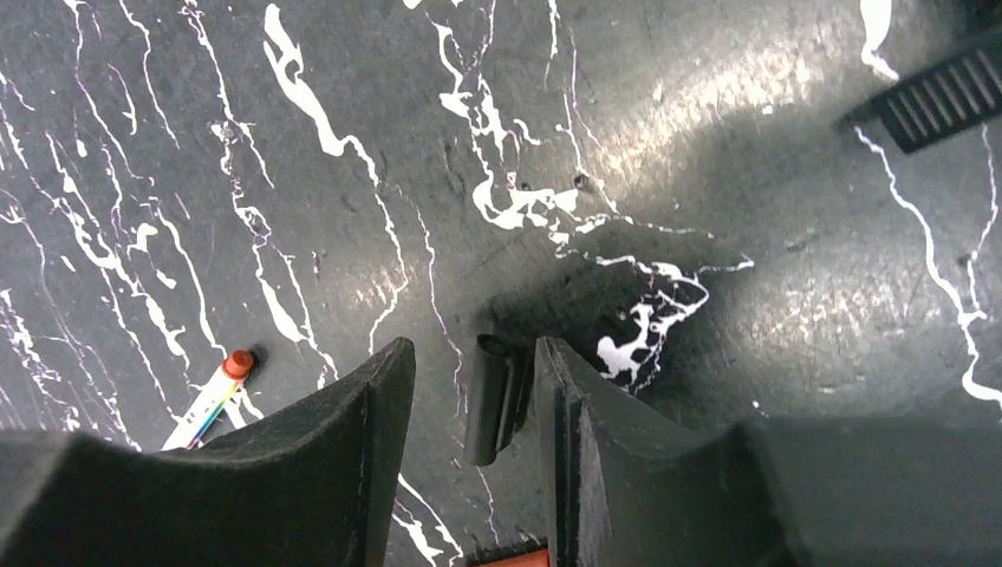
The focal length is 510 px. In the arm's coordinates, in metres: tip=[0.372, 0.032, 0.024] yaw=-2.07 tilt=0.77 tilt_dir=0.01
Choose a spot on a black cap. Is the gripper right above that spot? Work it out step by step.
Black cap: at (494, 396)
Going straight down, the gripper lands at: (481, 342)
Offset right in the picture ~ 0.004 m
Offset up in the picture ~ -0.016 m
Picture right, in the arm's axes = (cos(yaw), sin(yaw)) = (cos(-2.07), sin(-2.07)) = (-0.479, -0.878)
Picture up, in the arm's axes = (-sin(yaw), cos(yaw)) = (0.878, -0.479)
Move = offset right * picture right + offset up * picture up = 0.004 * (-0.479, -0.878) + (-0.016) * (0.878, -0.479) = (-0.016, 0.004) m
Goal = tip + move = (0.372, 0.032) + (-0.016, 0.004) = (0.356, 0.036) m
Distance to move = sqrt((-0.016)**2 + 0.004**2) = 0.016 m
Lined up (within 0.02 m)? 0.016 < 0.02, so yes
